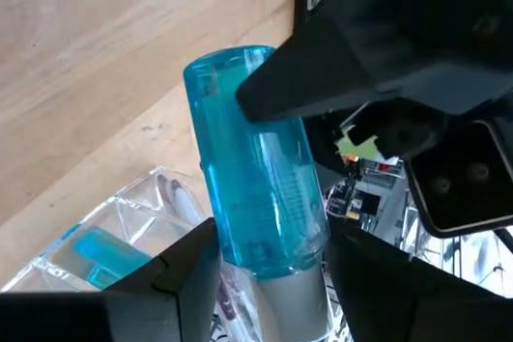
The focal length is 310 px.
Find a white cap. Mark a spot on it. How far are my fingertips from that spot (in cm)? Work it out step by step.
Where the fingertips would meet: pixel (272, 228), depth ~ 10.9 cm
White cap: pixel (295, 313), depth ~ 9.0 cm
Forward = object depth - fingertip depth = 9.0 - 10.9 = -1.9 cm
Right of the fingertips ~ 0.5 cm
Down from the fingertips ~ 2.1 cm
Total distance = sqrt(forward**2 + right**2 + down**2) = sqrt((-1.9)**2 + 0.5**2 + 2.1**2) = 2.9 cm
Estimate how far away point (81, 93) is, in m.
0.192
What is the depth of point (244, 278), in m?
0.094
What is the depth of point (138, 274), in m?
0.065
